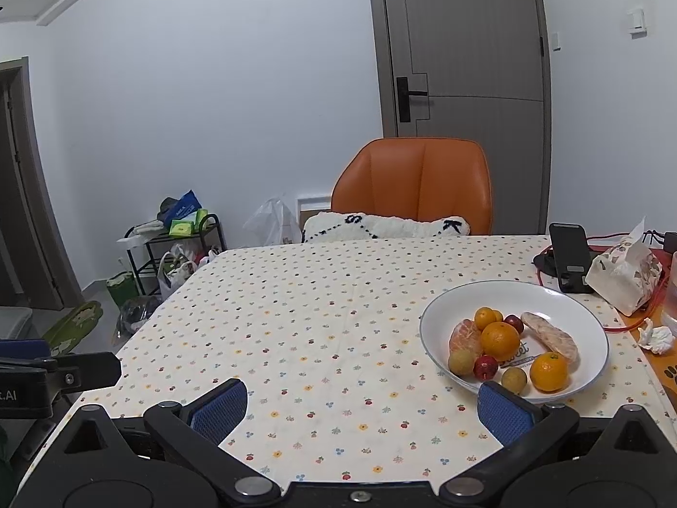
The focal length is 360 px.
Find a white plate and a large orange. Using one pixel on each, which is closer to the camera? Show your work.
White plate: at (509, 296), depth ≈ 42.2 cm
Large orange: at (501, 340), depth ≈ 33.9 cm
Compare the depths: 33.9 < 42.2
Closer to the camera: large orange
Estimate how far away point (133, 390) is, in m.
0.364
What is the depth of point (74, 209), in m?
2.039
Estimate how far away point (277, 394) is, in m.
0.354
